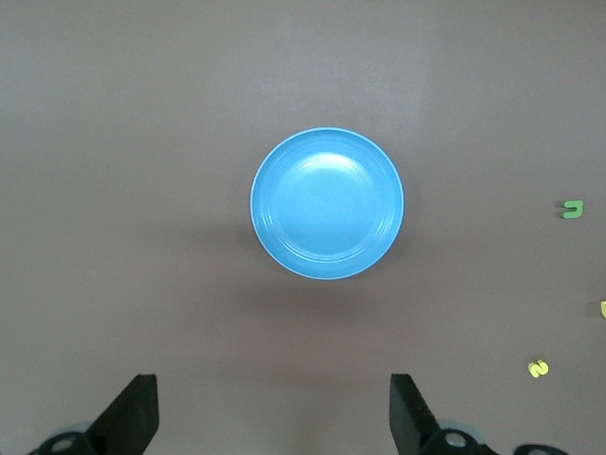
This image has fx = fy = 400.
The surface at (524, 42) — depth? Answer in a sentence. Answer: From where the picture was taken, the surface at (524, 42) is about 48.6 cm away.
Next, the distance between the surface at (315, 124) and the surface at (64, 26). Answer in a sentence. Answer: From the surface at (315, 124) to the surface at (64, 26) it is 34.4 cm.
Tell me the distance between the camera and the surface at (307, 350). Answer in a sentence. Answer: The surface at (307, 350) sits 57.0 cm from the camera.
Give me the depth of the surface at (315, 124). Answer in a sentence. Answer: The camera is separated from the surface at (315, 124) by 51.4 cm.
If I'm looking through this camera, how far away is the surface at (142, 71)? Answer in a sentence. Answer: From the lens, the surface at (142, 71) is about 50.9 cm away.
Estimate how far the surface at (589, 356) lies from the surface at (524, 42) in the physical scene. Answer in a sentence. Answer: The distance from the surface at (524, 42) to the surface at (589, 356) is 43.9 cm.
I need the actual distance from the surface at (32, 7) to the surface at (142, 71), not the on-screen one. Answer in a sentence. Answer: Between the surface at (32, 7) and the surface at (142, 71), the distance is 15.7 cm.
